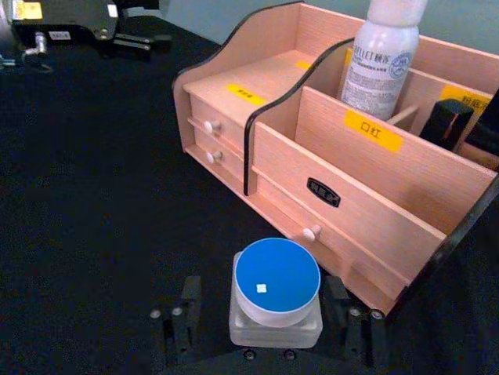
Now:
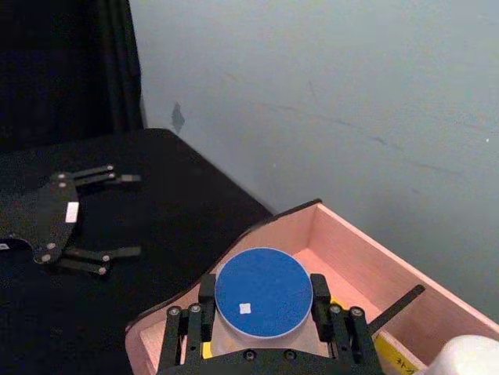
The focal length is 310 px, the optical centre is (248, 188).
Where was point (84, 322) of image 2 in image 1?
[127, 128]
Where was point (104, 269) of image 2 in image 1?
[148, 47]
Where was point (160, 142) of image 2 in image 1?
[149, 25]
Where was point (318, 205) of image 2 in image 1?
[301, 4]
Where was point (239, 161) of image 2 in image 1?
[227, 24]
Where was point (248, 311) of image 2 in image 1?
moved
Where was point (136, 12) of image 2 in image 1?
out of view
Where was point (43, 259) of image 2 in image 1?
[101, 37]
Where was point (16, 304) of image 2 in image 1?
[68, 122]
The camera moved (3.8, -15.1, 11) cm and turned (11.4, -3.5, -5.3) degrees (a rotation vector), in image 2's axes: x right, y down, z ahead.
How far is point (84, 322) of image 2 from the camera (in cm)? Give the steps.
In image 1: (127, 128)
Lens distortion: small
With the camera's turn undone = (127, 128) rotated by (-11.4, 3.5, 5.3) degrees = (154, 181)
Parallax in y = 181 - 322 = -141 px
Pixels from centre = 181 - 188 = -7 px
Depth = (focal length * move down - pixels from centre * move ahead) / parallax = (310 * (-15.1) - (-7) * 11) / (-141) = (-4681 - (-77)) / (-141) = -4604 / (-141) = 32.7 cm
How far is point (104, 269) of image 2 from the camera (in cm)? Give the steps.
In image 1: (148, 47)
Lens distortion: small
With the camera's turn undone = (148, 47) rotated by (-11.4, 3.5, 5.3) degrees = (184, 111)
Parallax in y = 111 - 269 = -158 px
Pixels from centre = 111 - 188 = -77 px
Depth = (focal length * move down - pixels from centre * move ahead) / parallax = (310 * (-15.1) - (-77) * 11) / (-158) = (-4681 - (-847)) / (-158) = -3834 / (-158) = 24.3 cm
